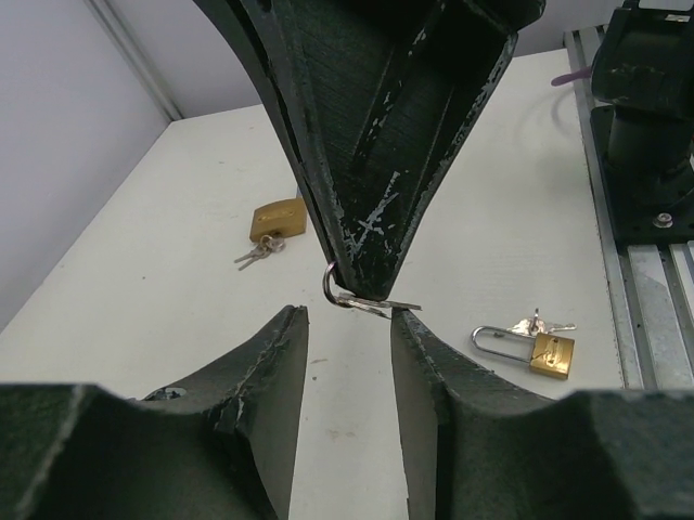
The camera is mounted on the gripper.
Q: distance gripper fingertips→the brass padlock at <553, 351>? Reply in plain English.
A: That's about 8.8 inches.
